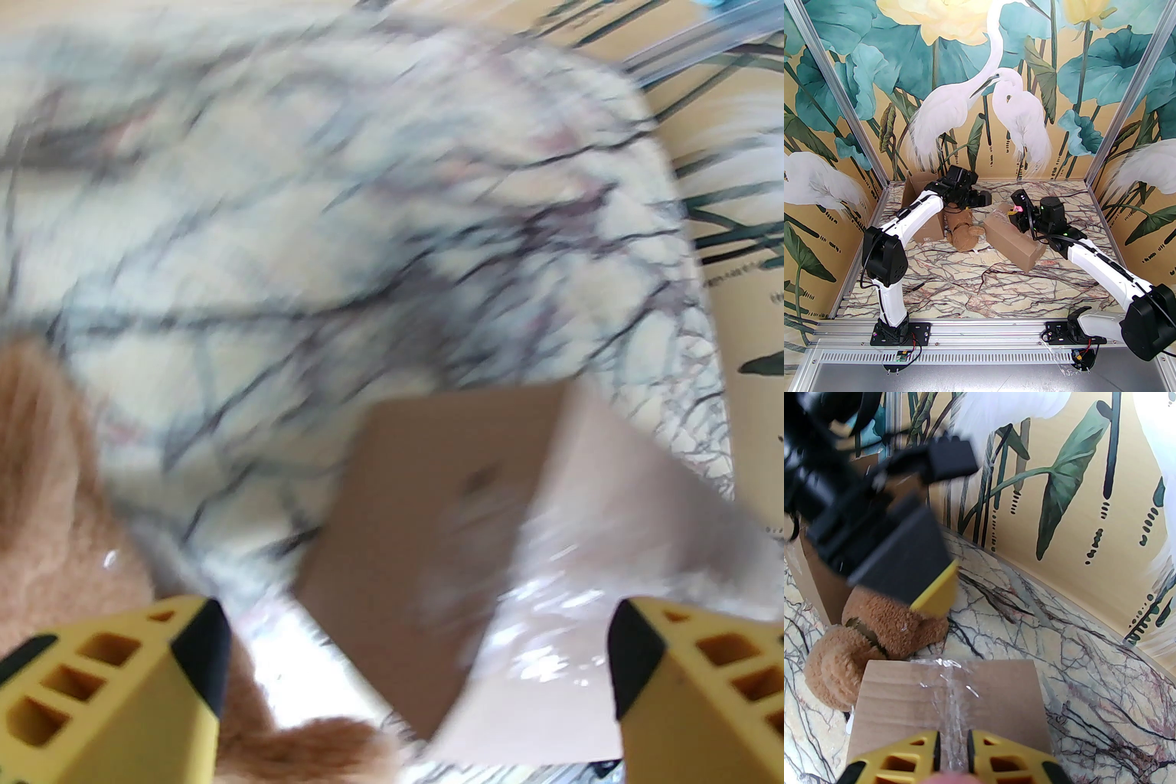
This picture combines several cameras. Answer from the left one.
Input: Which way is the tan teddy bear @ [29, 476] from the gripper, left or right?
Output: Left.
Input: How far does the tan teddy bear @ [29, 476] lie from the point of view of this shot? Roughly is fine.
Output: ~11 cm.
